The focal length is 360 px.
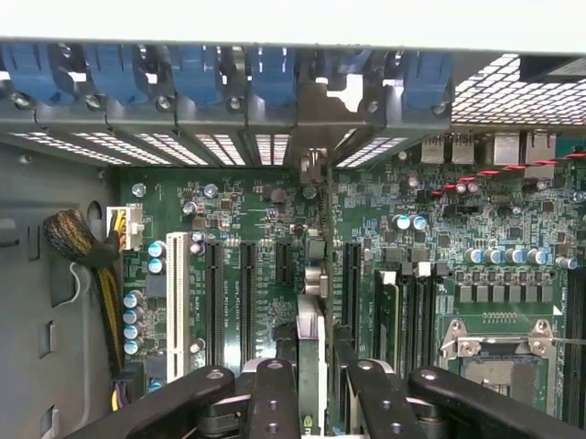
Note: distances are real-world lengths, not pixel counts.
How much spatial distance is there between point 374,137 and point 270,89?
4.3cm

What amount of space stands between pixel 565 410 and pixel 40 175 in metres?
0.322

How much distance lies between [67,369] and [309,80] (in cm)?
17.2

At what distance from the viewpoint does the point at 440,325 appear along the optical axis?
223 millimetres

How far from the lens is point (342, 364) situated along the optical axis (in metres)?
0.111

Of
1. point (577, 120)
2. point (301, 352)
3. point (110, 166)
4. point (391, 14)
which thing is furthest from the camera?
point (110, 166)

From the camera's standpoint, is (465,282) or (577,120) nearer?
(577,120)

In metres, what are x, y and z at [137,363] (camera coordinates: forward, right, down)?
(0.212, -0.091, 0.083)

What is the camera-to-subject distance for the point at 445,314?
0.223 metres

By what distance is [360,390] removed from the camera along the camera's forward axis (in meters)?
0.091

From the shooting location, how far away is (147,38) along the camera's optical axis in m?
0.064

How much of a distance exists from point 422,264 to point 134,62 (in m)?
0.171

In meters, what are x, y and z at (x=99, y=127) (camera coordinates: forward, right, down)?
(0.110, -0.060, -0.030)

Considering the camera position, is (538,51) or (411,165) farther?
(411,165)

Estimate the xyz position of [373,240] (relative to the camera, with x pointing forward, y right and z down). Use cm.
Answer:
(21.9, 4.9, 1.0)

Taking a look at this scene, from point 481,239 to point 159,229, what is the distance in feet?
0.642

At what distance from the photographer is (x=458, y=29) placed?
0.218ft

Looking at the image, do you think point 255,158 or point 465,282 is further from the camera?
point 465,282

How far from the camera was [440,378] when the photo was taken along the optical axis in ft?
0.320

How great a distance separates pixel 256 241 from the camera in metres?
0.215

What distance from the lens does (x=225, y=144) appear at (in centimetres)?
13.7

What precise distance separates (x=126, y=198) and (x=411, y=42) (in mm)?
189

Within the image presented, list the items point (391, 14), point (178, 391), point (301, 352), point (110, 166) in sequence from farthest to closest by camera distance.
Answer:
point (110, 166) > point (301, 352) > point (178, 391) > point (391, 14)
